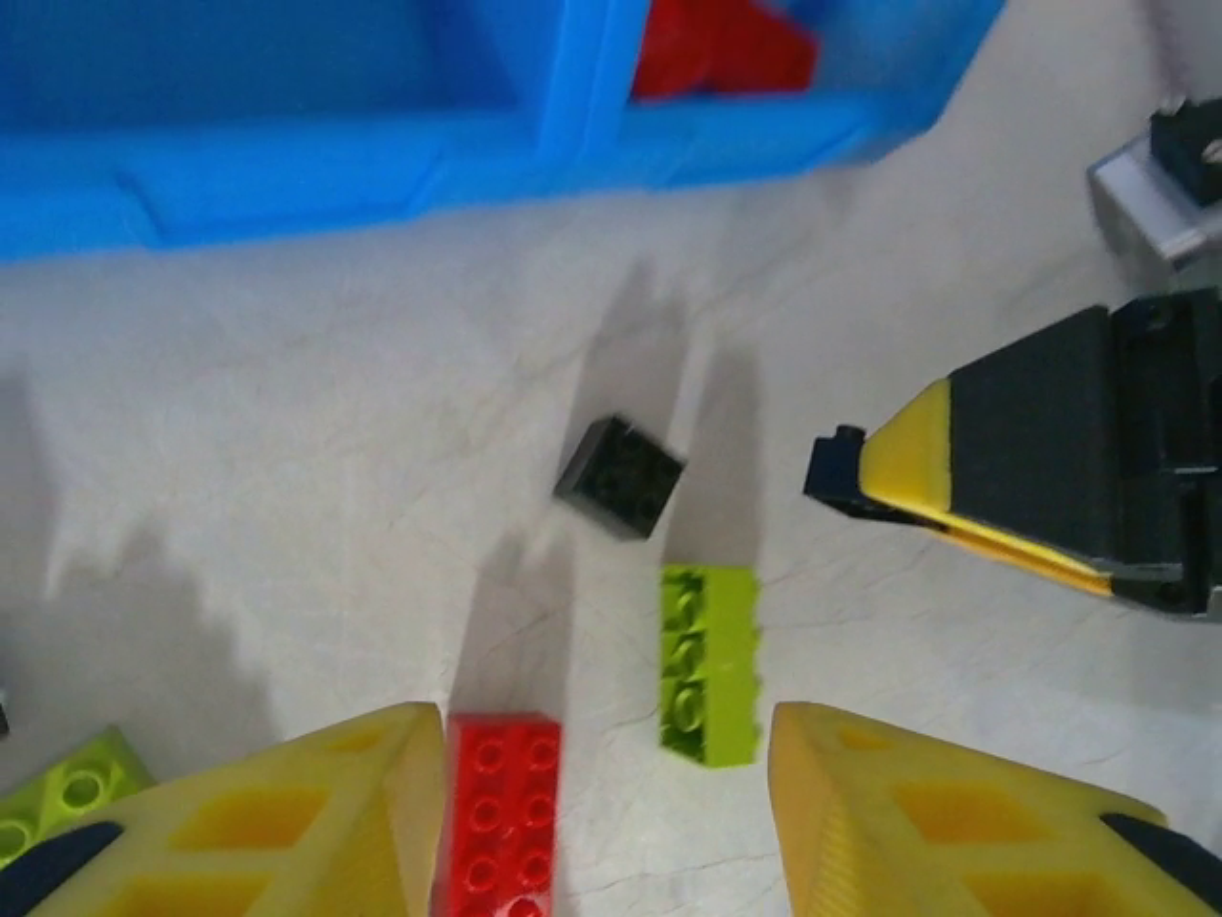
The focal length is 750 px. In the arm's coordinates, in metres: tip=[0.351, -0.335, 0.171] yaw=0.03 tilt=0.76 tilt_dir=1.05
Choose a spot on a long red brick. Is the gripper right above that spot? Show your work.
Long red brick: at (501, 812)
Spot straight below the gripper: (382, 655)
Offset right in the picture ≈ 0.031 m
Offset up in the picture ≈ -0.045 m
Picture right, in the arm's axes = (cos(yaw), sin(yaw)) = (cos(0.03), sin(0.03)) = (1.000, 0.030)
Picture up, in the arm's axes = (-sin(yaw), cos(yaw)) = (-0.030, 1.000)
Move = offset right · picture right + offset up · picture up = 0.031 · (1.000, 0.030) + (-0.045) · (-0.030, 1.000) = (0.032, -0.044) m
New position = tip + move = (0.351, -0.335) + (0.032, -0.044) = (0.383, -0.379) m
Length of the move = √(0.032² + (-0.044)²) = 0.054 m
Lined up (within 0.02 m)? 0.054 ≥ 0.02, so no
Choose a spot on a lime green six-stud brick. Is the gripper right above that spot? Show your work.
Lime green six-stud brick: at (709, 663)
Spot straight below the gripper: (382, 655)
Offset right in the picture ≈ 0.095 m
Offset up in the picture ≈ -0.005 m
Picture right, in the arm's axes = (cos(yaw), sin(yaw)) = (cos(0.03), sin(0.03)) = (1.000, 0.030)
Picture up, in the arm's axes = (-sin(yaw), cos(yaw)) = (-0.030, 1.000)
Move = offset right · picture right + offset up · picture up = 0.095 · (1.000, 0.030) + (-0.005) · (-0.030, 1.000) = (0.095, -0.002) m
New position = tip + move = (0.351, -0.335) + (0.095, -0.002) = (0.446, -0.337) m
Length of the move = √(0.095² + (-0.002)²) = 0.095 m
Lined up (within 0.02 m)? 0.095 ≥ 0.02, so no
